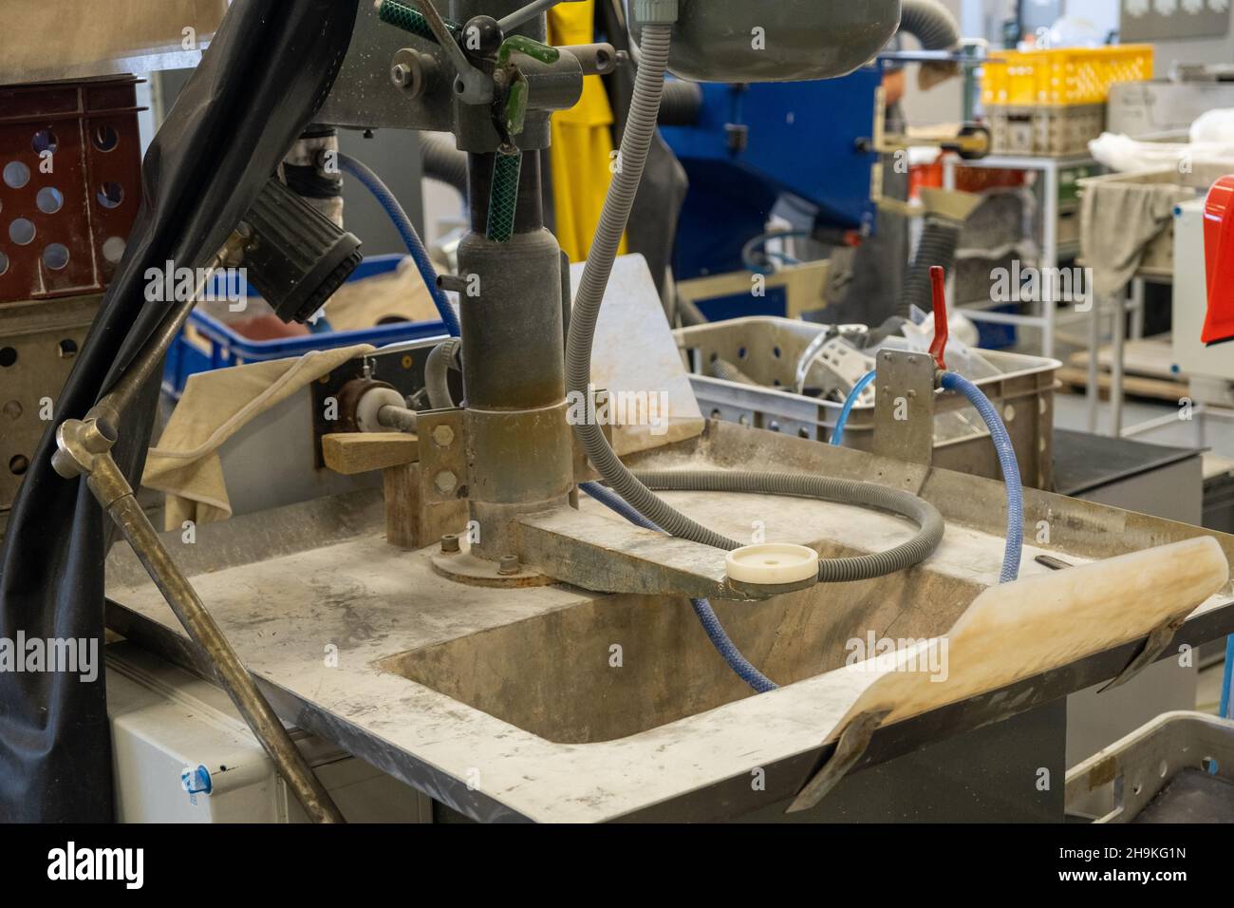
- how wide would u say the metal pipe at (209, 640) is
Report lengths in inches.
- About 1.0 inches, judging by the image.
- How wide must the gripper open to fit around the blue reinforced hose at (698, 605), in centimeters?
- 1.7 centimeters or so.
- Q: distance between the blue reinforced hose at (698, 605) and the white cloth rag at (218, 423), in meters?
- Approximately 0.622 meters.
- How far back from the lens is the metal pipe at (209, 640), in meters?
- Roughly 2.271 meters from the viewpoint.
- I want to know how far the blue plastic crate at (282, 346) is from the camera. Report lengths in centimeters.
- Depth: 350.4 centimeters.
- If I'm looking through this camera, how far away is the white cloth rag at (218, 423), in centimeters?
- Depth: 271.8 centimeters.
